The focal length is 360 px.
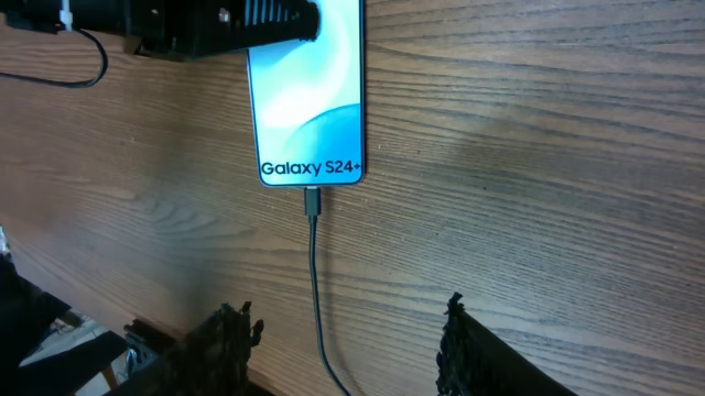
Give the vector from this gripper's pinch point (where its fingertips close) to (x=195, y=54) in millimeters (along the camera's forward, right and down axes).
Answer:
(89, -79, -108)

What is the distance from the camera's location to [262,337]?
1.254 ft

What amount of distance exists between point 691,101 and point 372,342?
26.4cm

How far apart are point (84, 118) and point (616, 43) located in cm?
51.5

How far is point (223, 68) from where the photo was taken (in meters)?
0.30

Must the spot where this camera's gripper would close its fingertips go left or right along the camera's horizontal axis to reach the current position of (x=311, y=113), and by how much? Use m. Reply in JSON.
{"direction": "left", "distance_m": 0.027}

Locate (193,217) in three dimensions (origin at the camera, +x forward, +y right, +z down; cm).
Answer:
(37.9, -16.6, 2.2)

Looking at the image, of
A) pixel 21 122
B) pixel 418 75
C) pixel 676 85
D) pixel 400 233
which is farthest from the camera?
pixel 21 122

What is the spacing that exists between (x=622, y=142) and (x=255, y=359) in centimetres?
39.2

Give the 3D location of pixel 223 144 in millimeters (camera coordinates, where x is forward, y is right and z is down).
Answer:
(326, -115, -48)

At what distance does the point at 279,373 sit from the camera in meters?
0.39

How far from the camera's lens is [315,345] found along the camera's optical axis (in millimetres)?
347

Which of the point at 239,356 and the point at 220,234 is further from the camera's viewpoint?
the point at 220,234

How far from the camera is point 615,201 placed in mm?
195

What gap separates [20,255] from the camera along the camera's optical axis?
0.67m

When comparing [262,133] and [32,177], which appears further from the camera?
[32,177]

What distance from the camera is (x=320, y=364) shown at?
35.1 cm

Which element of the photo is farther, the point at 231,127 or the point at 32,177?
the point at 32,177

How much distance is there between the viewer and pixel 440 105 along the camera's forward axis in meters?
0.22

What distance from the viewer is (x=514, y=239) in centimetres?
22.7

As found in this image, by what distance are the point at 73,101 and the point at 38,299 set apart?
1.774 feet

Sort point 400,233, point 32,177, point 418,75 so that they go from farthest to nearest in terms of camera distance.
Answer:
1. point 32,177
2. point 400,233
3. point 418,75

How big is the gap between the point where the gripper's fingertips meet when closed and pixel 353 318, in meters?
0.23

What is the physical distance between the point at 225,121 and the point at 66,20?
158 mm

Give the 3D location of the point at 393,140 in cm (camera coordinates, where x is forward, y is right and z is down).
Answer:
(24.6, 3.1, -3.9)

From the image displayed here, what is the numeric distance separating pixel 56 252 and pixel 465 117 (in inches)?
26.68

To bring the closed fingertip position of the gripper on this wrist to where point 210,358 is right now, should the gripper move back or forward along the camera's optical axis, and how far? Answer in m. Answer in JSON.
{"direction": "back", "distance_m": 0.025}
